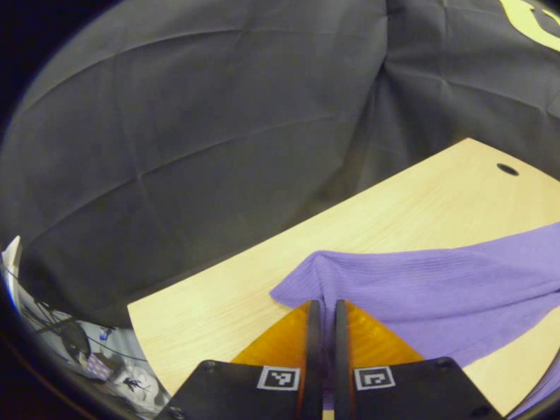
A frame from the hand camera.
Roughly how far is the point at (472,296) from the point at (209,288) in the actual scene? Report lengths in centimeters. 22.0 cm
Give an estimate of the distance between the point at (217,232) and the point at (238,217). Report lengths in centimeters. 9.9 cm
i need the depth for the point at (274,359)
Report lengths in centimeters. 7.6 cm
